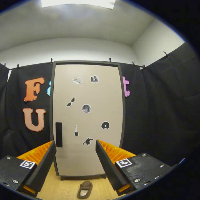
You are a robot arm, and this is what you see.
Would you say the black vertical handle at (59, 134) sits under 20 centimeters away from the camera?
No

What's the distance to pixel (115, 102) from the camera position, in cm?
About 45.0 centimeters

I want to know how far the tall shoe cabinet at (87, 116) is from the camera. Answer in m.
About 0.404 meters

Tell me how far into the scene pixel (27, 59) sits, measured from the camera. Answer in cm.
About 115.6 centimeters

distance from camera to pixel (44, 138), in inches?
About 29.0 inches

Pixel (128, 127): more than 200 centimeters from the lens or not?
No

